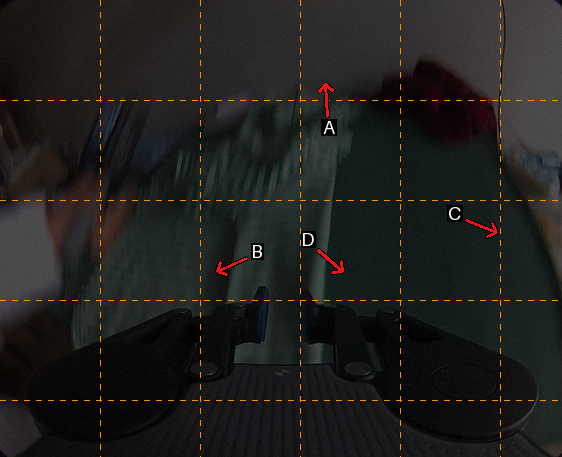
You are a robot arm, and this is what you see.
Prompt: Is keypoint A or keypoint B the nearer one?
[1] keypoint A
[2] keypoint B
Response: [2]

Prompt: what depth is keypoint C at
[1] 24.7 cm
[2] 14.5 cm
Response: [1]

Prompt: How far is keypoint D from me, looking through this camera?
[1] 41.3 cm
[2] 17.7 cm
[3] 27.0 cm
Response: [3]

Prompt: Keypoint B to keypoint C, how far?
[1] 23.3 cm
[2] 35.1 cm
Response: [2]

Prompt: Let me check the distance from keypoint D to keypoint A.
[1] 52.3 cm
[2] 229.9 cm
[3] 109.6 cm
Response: [1]

